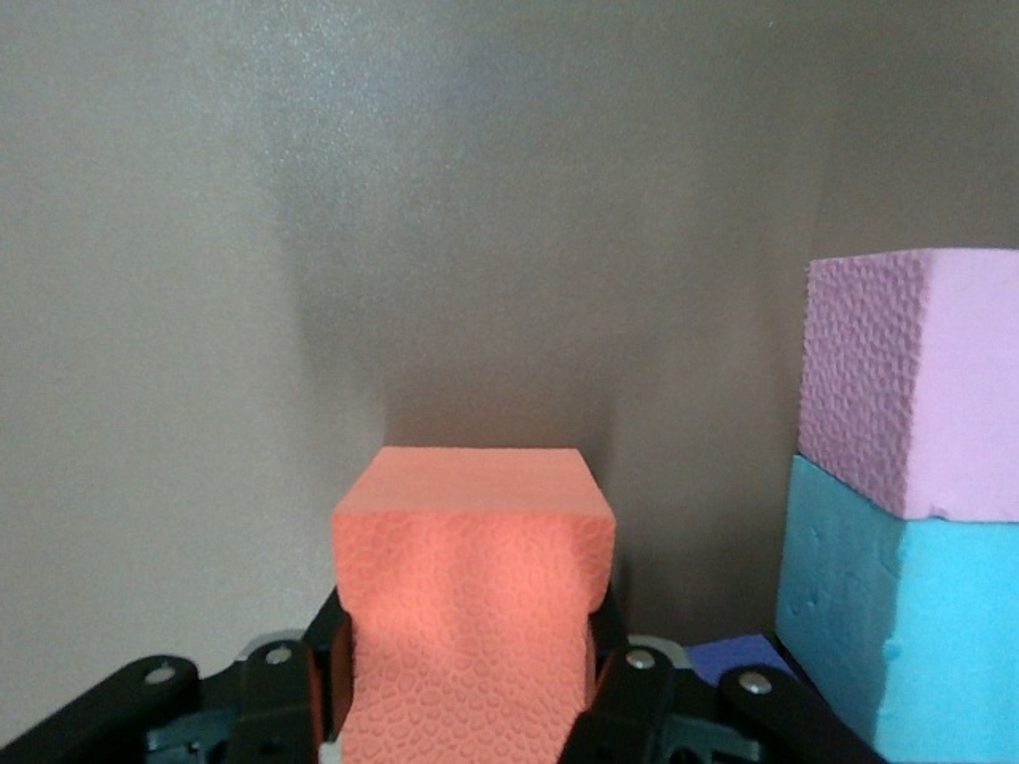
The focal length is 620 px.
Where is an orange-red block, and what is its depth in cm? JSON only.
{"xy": [475, 549], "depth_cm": 12.9}
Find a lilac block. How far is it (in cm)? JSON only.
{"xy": [911, 341], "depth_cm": 13.3}
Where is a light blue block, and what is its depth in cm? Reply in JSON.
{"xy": [897, 608], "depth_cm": 14.0}
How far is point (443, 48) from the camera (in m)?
0.167
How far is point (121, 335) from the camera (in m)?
0.175
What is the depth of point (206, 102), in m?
0.166
